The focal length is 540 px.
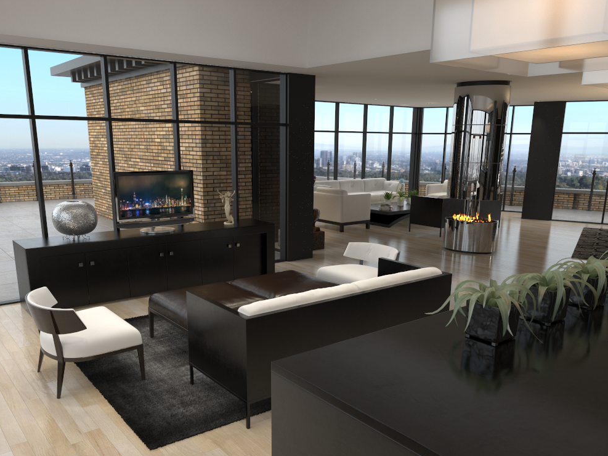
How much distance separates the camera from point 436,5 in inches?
65.7

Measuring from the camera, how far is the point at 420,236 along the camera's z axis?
1072 centimetres

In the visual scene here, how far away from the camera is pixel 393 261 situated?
4983mm

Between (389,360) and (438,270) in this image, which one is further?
(438,270)

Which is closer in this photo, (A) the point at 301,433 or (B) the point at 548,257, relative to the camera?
(A) the point at 301,433

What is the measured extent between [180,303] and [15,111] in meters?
3.08

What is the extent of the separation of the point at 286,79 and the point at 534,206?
804 cm

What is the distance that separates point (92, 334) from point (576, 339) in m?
3.18

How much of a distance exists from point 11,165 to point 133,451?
408 centimetres

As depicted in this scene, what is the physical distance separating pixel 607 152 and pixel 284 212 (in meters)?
8.42

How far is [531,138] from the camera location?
1317 cm

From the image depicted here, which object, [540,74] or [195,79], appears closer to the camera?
[540,74]

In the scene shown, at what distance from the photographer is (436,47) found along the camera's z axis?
1680mm

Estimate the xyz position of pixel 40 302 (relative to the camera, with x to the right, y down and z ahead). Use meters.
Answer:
(-2.03, 0.58, 4.15)

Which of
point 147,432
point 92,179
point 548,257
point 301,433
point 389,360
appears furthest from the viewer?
point 548,257

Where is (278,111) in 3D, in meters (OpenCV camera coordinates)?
(-0.36, -1.67, 8.04)

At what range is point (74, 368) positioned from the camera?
4317mm

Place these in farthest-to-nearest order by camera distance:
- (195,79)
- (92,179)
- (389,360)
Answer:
(195,79), (92,179), (389,360)

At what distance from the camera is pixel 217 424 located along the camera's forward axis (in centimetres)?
344

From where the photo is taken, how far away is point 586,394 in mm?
1625

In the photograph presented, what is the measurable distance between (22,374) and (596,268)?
13.3 ft

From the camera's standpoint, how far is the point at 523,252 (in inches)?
364

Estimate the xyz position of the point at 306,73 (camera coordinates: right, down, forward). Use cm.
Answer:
(3, -218, 798)
